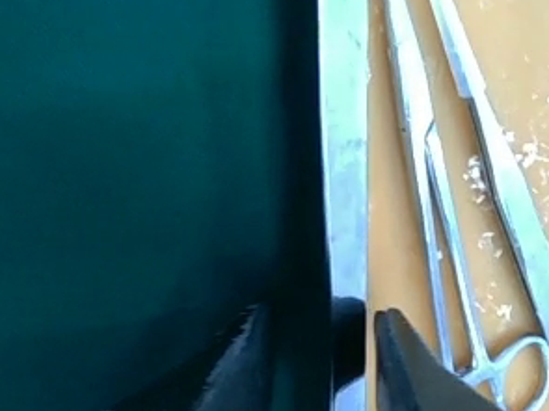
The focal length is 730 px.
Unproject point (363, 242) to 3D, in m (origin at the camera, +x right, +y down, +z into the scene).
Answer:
(0.017, 0.007, 0.138)

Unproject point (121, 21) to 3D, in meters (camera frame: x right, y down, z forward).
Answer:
(-0.024, -0.030, 0.122)

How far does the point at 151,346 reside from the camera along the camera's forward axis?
13.9 centimetres

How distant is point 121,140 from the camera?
127 millimetres

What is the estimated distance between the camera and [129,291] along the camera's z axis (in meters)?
0.135

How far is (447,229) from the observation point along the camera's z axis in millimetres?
161

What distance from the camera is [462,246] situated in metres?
0.164

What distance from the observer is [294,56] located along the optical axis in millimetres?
138

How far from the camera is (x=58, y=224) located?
0.126m

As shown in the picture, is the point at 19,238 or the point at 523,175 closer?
the point at 19,238

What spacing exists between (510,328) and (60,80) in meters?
0.125

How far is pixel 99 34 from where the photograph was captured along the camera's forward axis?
12.1 centimetres

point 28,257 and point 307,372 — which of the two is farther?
point 307,372

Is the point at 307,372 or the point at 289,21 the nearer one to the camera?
the point at 289,21

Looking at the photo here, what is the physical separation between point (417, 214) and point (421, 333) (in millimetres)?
30

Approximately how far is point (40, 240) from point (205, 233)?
0.029m

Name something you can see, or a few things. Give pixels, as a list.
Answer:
- ring-handled instrument (419, 157)

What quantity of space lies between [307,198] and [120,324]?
43 mm
